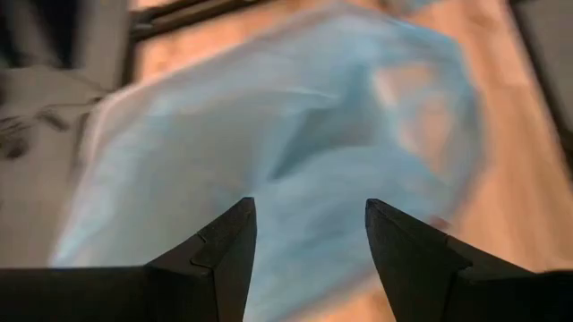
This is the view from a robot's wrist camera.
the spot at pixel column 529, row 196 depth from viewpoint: 370 mm
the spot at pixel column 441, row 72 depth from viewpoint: 451 mm
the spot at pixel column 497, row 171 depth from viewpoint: 390 mm
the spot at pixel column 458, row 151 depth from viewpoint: 412 mm
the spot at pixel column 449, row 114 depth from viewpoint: 430 mm
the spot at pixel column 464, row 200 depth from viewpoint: 391 mm
